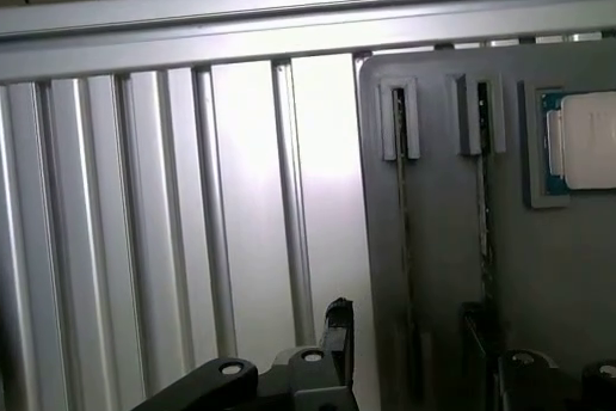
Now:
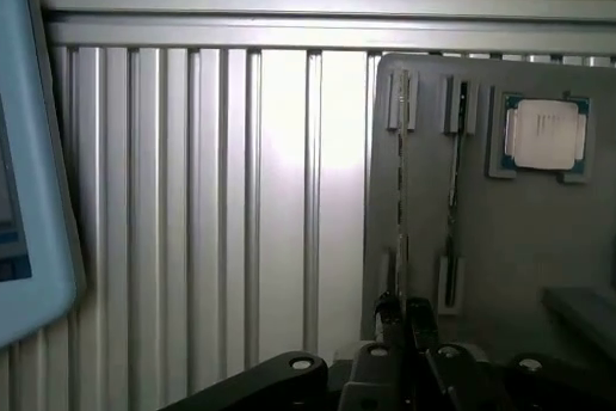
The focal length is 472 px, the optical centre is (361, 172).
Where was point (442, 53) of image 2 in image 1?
[453, 44]
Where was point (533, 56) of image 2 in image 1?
[577, 35]
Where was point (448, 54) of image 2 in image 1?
[461, 45]
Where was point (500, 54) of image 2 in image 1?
[533, 37]
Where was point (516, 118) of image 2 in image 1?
[560, 123]
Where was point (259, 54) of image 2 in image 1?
[209, 71]
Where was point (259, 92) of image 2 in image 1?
[214, 121]
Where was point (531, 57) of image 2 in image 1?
[575, 37]
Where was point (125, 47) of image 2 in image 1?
[33, 81]
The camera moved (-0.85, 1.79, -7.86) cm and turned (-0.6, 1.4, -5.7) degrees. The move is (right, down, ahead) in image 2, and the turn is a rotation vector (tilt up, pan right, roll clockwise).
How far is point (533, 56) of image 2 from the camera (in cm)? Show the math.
Same point in image 1: (577, 35)
Lens distortion: small
Corrected for the turn = (577, 35) rotated by (0.6, -1.4, 5.7) degrees = (576, 53)
Parallax in x = 576 - 533 = 43 px
Pixels from centre = 576 - 361 = 215 px
Depth = (focal length · move right - pixels from centre · move ahead) / parallax = (472 · (-0.85) - 215 · (-7.86)) / 43 = (-401.2 - (-1689.9)) / 43 = 1288.7 / 43 = 30.0 cm
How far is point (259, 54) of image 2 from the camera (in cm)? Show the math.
Same point in image 1: (209, 71)
Lens distortion: small
Corrected for the turn = (209, 71) rotated by (0.6, -1.4, 5.7) degrees = (207, 50)
Parallax in x = 207 - 259 = -52 px
Pixels from centre = 207 - 361 = -154 px
Depth = (focal length · move right - pixels from centre · move ahead) / parallax = (472 · (-0.85) - (-154) · (-7.86)) / (-52) = (-401.2 - 1210.44) / (-52) = -1611.64 / (-52) = 31.0 cm
